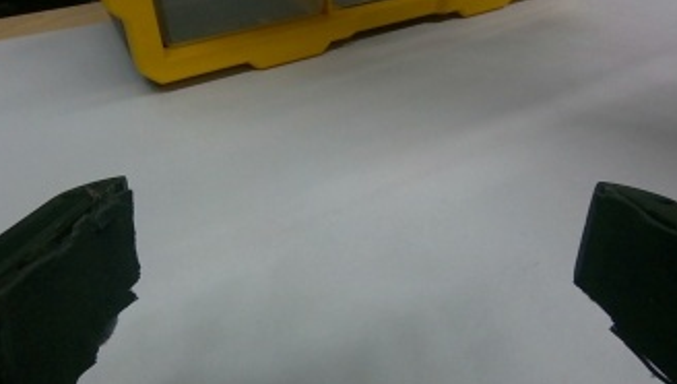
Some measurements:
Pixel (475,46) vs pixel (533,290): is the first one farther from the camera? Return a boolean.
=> true
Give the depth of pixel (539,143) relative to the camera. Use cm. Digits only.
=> 26.6
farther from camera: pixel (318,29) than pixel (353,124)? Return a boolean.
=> true
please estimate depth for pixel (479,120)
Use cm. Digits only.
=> 27.8
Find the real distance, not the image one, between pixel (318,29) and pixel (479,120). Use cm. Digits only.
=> 12.6
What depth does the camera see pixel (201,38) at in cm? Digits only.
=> 27.7
